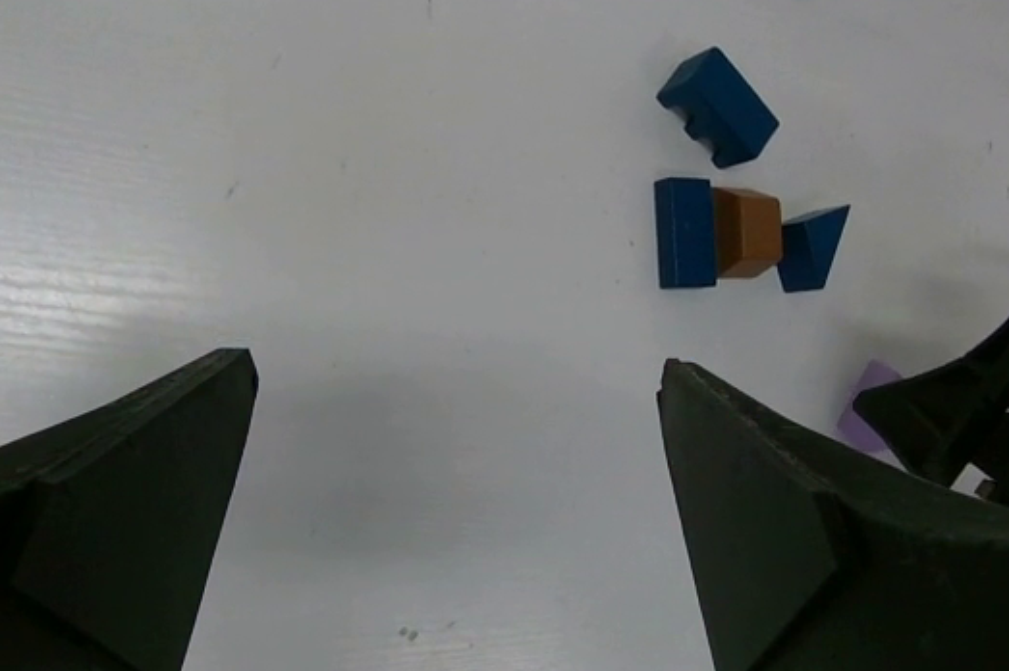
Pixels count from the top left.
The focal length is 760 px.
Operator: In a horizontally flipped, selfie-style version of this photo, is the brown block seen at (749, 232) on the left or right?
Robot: left
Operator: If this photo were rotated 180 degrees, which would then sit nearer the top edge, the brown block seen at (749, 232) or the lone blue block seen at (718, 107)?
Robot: the brown block
